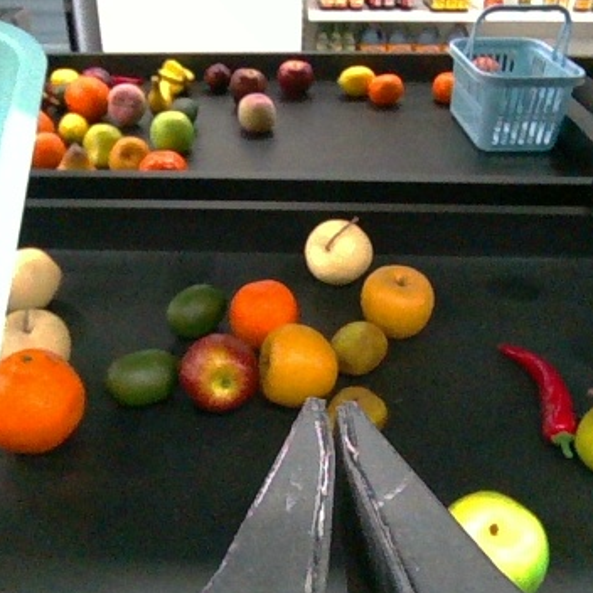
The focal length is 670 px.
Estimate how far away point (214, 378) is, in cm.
65.3
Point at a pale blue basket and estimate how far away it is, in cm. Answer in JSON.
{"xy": [509, 110], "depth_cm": 131.5}
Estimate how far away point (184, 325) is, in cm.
77.3
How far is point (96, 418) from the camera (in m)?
0.678
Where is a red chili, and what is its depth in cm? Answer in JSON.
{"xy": [558, 410], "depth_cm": 66.1}
